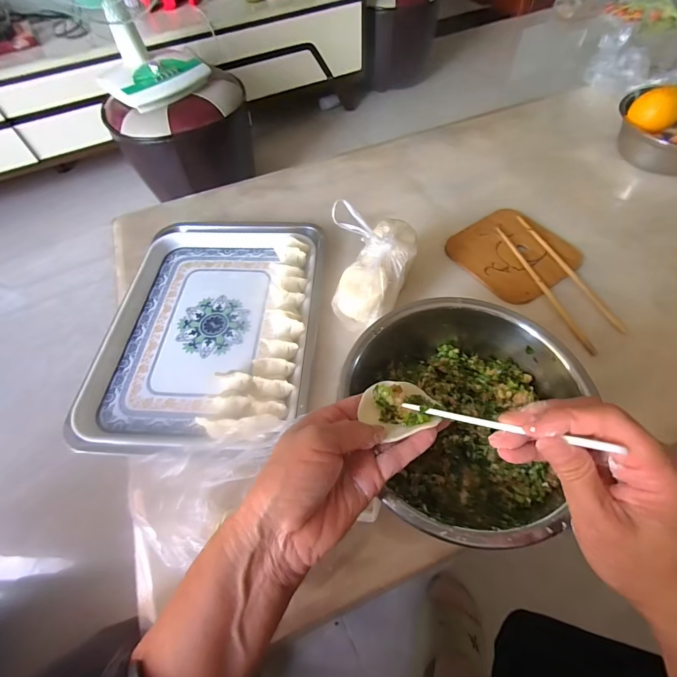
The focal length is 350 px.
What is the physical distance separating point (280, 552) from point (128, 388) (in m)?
0.352

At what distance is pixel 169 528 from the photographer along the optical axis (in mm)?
348

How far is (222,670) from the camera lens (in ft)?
0.609

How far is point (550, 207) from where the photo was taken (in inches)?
24.40

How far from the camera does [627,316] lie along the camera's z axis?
0.488 m

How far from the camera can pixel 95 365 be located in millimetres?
457

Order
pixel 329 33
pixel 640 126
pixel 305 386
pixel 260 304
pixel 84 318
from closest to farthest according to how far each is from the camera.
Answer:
pixel 305 386 < pixel 260 304 < pixel 640 126 < pixel 84 318 < pixel 329 33

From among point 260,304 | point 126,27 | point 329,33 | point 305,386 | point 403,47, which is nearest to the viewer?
point 305,386

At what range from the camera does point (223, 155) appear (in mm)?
1104

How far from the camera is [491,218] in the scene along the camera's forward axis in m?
0.593

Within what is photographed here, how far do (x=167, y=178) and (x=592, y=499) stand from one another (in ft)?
4.044

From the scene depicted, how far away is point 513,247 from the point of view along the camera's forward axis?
549 mm

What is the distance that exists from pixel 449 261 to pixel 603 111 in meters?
0.574

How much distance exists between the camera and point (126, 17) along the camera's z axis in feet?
3.008

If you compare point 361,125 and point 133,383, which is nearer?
point 133,383

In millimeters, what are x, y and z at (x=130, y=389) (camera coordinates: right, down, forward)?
(-267, 66, 456)

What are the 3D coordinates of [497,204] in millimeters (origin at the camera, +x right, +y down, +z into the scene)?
(280, -235, 624)

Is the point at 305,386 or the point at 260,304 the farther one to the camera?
the point at 260,304

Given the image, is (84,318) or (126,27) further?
(84,318)

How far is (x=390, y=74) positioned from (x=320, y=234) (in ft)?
5.044

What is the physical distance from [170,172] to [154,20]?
0.709 m

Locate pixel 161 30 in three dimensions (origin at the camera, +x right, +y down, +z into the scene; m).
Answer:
(-0.650, -1.129, 1.302)

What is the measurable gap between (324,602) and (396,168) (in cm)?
66.8
